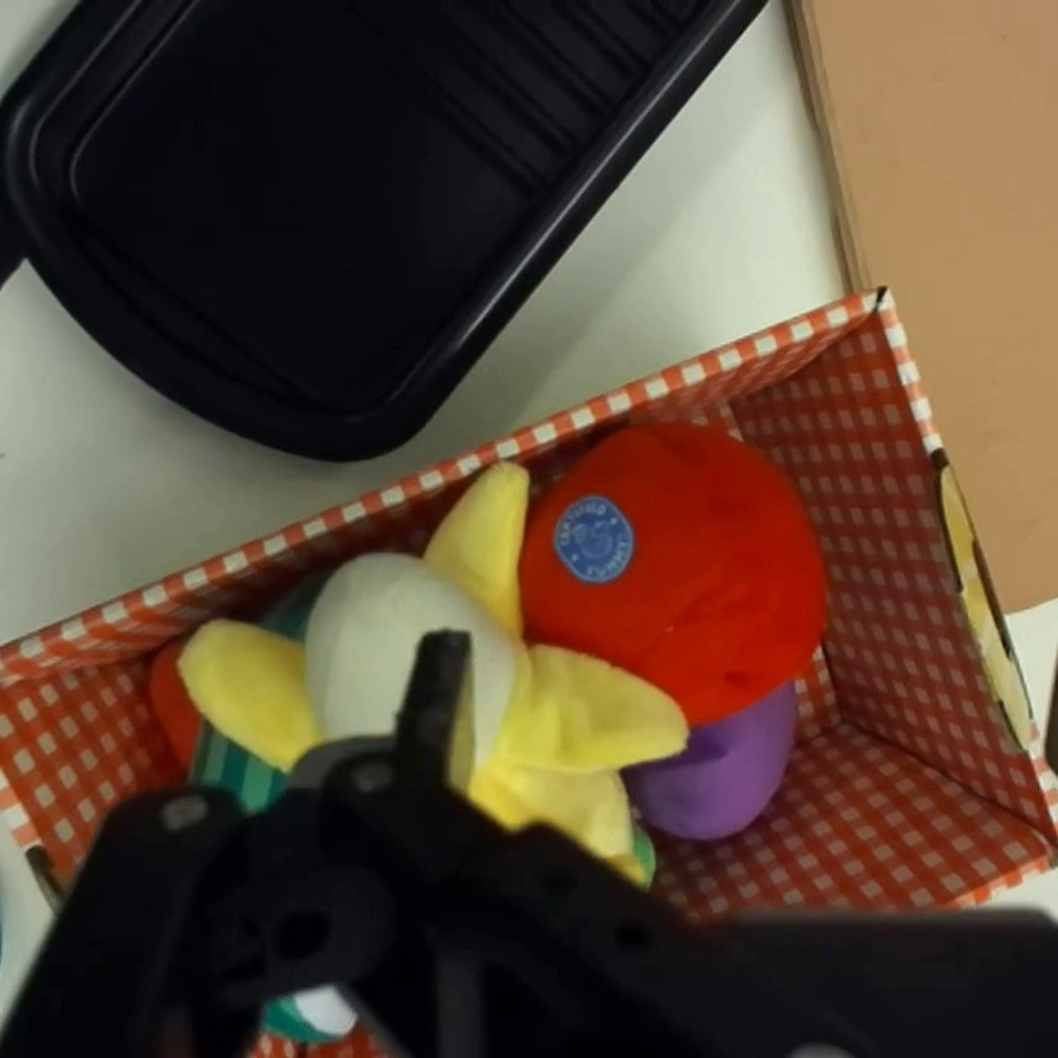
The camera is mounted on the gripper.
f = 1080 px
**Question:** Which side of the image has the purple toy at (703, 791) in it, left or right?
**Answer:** right

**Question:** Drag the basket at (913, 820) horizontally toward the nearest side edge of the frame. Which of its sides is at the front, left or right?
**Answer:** right

